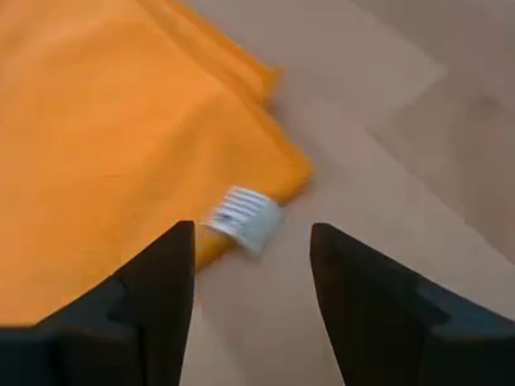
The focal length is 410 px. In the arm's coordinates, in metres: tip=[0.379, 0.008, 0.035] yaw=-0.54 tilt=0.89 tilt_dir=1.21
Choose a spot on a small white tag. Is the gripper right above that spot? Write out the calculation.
Small white tag: at (245, 217)
Where the gripper would land: (281, 284)
Offset right in the picture ≈ -0.012 m
Offset up in the picture ≈ 0.026 m
Picture right, in the arm's axes = (cos(yaw), sin(yaw)) = (cos(-0.54), sin(-0.54)) = (0.858, -0.514)
Picture up, in the arm's axes = (-sin(yaw), cos(yaw)) = (0.514, 0.858)
Move = offset right * picture right + offset up * picture up = -0.012 * (0.858, -0.514) + 0.026 * (0.514, 0.858) = (0.003, 0.028) m
New position = tip + move = (0.379, 0.008) + (0.003, 0.028) = (0.382, 0.036) m
Distance to move = sqrt(0.003^2 + 0.028^2) = 0.028 m
Lined up (within 0.02 m)? 0.028 >= 0.02, so no
